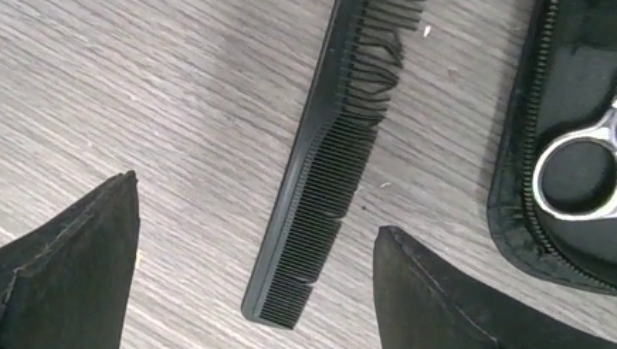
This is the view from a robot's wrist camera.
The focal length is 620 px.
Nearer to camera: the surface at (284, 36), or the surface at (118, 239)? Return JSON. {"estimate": "surface at (118, 239)"}
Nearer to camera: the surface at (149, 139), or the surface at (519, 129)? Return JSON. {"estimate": "surface at (519, 129)"}
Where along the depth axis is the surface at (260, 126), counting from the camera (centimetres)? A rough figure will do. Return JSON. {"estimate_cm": 20}
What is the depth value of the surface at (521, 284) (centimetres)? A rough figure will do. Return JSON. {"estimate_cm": 20}
